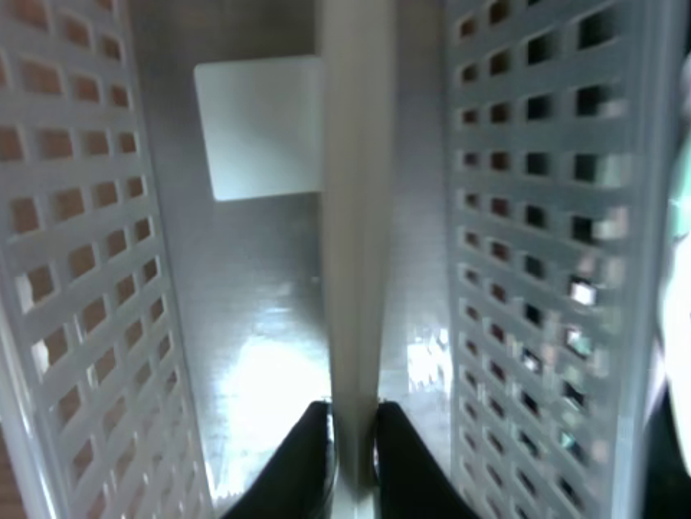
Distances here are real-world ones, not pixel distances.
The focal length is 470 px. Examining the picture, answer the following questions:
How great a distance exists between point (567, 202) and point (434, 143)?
0.07 meters

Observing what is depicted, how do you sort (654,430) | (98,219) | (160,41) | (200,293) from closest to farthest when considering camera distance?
1. (98,219)
2. (160,41)
3. (200,293)
4. (654,430)

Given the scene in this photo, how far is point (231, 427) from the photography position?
18.7 cm

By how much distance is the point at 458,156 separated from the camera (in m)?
0.16

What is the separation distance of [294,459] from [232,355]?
0.387 feet

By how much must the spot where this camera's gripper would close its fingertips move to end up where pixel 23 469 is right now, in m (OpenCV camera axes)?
(-0.066, 0.009, 0.000)

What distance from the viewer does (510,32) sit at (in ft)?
0.41

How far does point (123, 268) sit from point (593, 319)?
12.3cm

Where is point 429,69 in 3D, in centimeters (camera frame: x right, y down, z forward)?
(2.9, -6.6, 16.2)

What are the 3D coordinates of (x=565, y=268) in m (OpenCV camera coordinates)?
(0.052, 0.002, 0.110)

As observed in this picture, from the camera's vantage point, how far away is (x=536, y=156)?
0.12m

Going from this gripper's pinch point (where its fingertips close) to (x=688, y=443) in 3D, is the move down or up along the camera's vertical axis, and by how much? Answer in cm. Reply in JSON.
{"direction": "down", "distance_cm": 4.7}

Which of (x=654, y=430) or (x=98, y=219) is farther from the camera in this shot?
(x=654, y=430)

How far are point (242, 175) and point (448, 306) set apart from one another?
3.62 inches

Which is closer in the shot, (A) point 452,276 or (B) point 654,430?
(A) point 452,276

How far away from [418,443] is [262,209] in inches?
4.49

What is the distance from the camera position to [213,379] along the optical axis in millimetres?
181

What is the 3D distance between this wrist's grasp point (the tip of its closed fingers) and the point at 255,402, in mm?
100

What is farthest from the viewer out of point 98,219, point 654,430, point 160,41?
point 654,430

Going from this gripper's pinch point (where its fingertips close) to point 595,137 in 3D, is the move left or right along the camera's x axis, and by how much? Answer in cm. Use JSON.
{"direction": "right", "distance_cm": 5.2}

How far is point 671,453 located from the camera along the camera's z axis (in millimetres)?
208

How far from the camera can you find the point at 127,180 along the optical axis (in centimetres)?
14.3

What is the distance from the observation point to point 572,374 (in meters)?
0.11

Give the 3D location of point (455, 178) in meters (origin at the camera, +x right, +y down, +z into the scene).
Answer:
(0.039, -0.029, 0.166)

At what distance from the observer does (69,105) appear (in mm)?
112

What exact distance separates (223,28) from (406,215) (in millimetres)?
89

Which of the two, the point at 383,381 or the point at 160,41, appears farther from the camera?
the point at 383,381
